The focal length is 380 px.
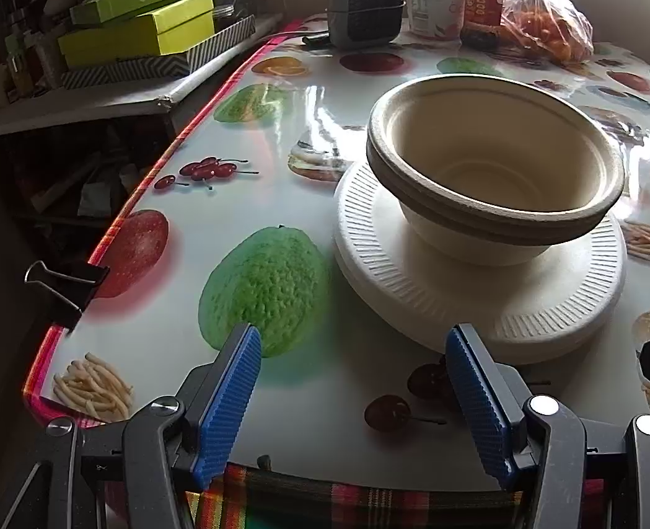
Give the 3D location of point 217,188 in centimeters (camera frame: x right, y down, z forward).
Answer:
(-8.1, -5.6, 27.3)

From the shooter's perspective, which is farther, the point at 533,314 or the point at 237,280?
the point at 237,280

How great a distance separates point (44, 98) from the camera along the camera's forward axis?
1.791ft

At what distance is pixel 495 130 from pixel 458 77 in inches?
1.58

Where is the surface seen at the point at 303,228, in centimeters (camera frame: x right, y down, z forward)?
(-1.4, -2.2, 23.7)

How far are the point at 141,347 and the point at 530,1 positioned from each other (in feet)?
2.19

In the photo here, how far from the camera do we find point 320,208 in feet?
0.82

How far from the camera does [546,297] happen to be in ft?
0.55

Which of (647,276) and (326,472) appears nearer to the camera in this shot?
(326,472)

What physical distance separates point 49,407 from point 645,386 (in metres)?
0.32

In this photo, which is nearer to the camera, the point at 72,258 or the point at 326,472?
the point at 326,472

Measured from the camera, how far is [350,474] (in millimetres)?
140

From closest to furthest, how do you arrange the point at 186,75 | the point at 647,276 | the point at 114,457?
the point at 114,457 → the point at 647,276 → the point at 186,75

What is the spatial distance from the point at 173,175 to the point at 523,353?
277mm

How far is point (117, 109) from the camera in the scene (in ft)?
1.45

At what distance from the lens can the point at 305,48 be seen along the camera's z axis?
1.581ft

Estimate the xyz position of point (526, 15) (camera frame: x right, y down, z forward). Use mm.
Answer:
(312, -385, 441)

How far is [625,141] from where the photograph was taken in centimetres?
29.0

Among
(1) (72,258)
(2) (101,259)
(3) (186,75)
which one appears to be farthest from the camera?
(1) (72,258)

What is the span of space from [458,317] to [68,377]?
20.9 cm

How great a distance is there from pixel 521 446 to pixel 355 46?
0.52m

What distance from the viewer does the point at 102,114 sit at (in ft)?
1.48

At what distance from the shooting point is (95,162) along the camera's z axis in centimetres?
79.0
